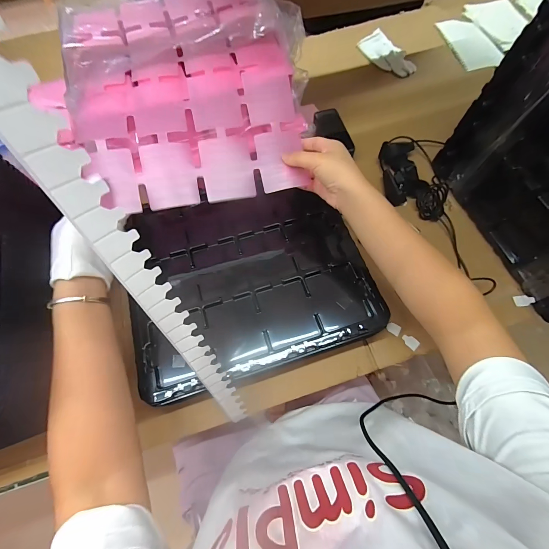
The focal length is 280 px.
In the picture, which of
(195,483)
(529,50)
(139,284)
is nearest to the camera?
(139,284)

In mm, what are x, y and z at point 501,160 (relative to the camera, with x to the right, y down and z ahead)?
(378, -189, 460)

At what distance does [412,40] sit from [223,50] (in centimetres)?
58.7

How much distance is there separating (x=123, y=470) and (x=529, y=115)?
0.693 meters

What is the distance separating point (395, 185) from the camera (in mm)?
556

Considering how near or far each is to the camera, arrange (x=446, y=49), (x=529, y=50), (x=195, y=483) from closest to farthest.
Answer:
(x=529, y=50) < (x=195, y=483) < (x=446, y=49)

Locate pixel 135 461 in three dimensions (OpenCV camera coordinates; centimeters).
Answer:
(-15.3, 20.6, 30.6)

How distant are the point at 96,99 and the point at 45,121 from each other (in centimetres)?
35.3

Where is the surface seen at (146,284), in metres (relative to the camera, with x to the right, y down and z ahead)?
(-0.108, 0.008, 0.234)

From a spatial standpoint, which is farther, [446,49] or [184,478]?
[446,49]

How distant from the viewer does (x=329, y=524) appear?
0.240m

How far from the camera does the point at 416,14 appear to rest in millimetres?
798

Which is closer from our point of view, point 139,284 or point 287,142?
point 139,284

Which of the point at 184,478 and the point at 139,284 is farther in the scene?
the point at 184,478

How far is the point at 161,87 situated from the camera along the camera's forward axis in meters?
0.412

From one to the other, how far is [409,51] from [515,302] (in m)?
0.672

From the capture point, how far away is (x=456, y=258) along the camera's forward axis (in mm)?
520

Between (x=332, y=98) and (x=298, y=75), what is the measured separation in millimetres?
286

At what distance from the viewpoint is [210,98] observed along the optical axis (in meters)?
0.412

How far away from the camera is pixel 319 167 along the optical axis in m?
0.367

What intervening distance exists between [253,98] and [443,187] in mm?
414

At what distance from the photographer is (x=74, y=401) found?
29.0 centimetres

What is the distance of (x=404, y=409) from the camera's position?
0.826 metres
